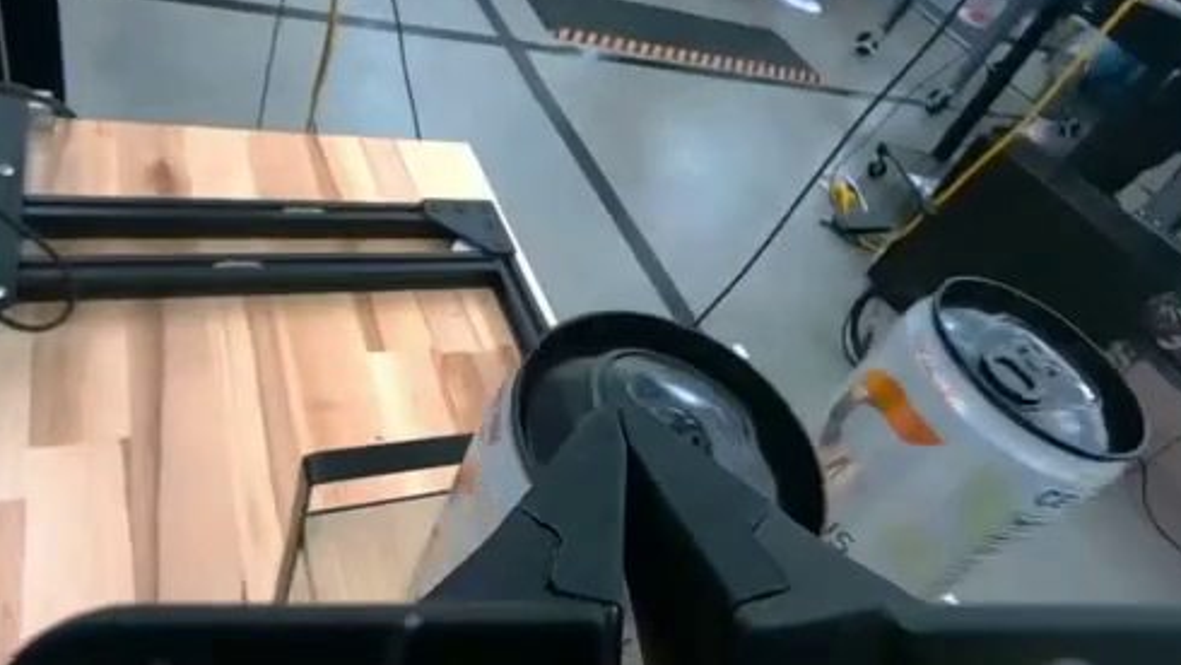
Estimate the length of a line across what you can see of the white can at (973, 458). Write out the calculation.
True span ≈ 5.3 cm
Opposite edges: (888, 334), (1026, 535)
Span in pixels = sqrt((1026 - 888)^2 + (535 - 334)^2) = 244 px
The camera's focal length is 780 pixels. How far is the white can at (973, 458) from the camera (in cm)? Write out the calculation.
Depth = focal length * true span / span in pixels = 780 * 5.3 / 244 = 16.9 cm
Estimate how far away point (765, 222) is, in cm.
249.6
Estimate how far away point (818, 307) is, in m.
2.245
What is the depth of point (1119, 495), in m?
2.092
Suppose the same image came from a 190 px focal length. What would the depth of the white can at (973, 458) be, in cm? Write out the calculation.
Depth = focal length * true span / span in pixels = 190 * 5.3 / 244 = 4.1 cm
